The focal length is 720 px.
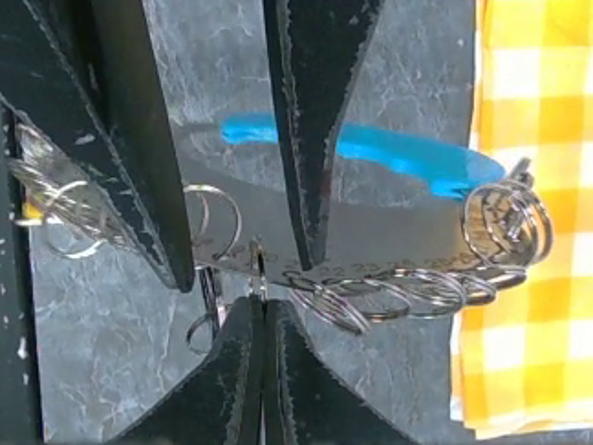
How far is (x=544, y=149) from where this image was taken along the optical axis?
37.6cm

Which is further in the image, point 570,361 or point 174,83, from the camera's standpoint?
point 570,361

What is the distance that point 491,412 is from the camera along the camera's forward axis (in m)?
0.404

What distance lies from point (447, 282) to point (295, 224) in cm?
5.2

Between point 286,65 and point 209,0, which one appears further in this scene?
point 209,0

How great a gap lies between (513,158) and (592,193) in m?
0.051

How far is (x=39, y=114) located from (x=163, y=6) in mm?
253

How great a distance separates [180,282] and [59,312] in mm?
251

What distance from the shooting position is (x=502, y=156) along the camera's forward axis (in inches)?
14.65

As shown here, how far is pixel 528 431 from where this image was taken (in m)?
0.418

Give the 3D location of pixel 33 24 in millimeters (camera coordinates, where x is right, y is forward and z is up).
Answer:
(-32, 86, 24)

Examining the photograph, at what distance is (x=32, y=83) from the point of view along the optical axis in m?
0.096

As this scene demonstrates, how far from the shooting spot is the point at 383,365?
404mm

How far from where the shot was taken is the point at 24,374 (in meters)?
0.376

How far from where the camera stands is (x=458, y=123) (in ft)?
1.225

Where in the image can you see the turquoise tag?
[374, 154]

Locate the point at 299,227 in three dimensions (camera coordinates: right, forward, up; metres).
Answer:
(0.000, 0.133, -0.001)

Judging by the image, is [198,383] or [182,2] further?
[182,2]
